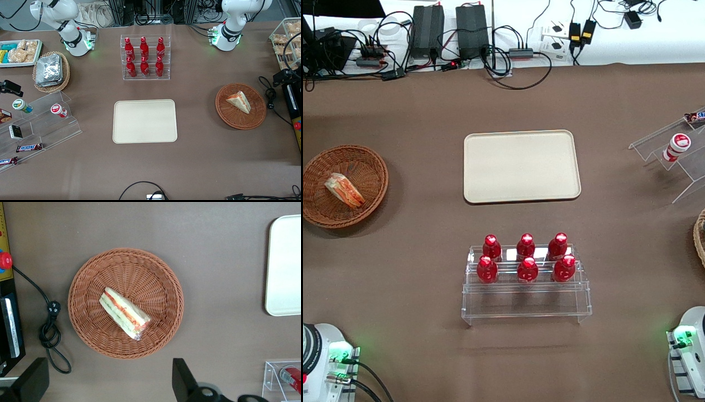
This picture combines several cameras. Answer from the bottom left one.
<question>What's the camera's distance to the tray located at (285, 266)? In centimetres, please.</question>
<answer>55.6 centimetres from the camera.</answer>
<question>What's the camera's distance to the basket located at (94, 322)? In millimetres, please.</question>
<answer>588 millimetres, roughly.</answer>
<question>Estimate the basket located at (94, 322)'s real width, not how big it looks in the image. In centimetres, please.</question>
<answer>It's about 29.1 centimetres across.</answer>
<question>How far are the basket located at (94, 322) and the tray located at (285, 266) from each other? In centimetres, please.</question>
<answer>I get 53.6 centimetres.</answer>
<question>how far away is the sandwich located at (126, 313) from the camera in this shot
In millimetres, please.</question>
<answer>493 millimetres.</answer>
